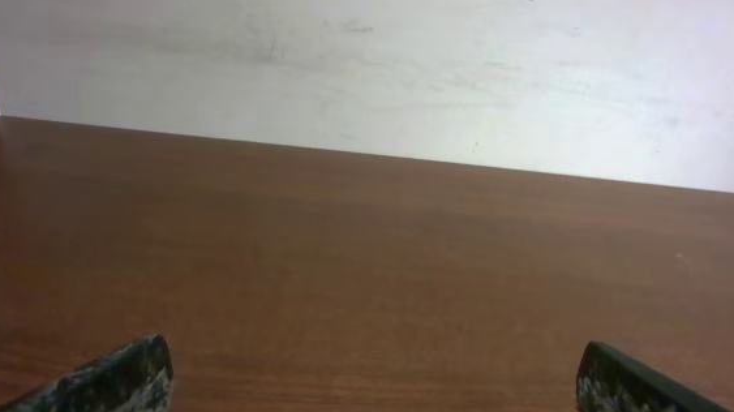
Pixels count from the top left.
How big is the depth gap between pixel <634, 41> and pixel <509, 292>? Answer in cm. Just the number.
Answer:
14.8
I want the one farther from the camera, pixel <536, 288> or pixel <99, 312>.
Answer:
pixel <536, 288>
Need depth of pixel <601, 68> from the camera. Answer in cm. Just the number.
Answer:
55.0
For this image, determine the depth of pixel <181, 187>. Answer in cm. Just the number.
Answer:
50.1
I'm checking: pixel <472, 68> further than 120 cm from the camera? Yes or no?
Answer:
no
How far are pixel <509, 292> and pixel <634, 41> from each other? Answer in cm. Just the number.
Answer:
39.1
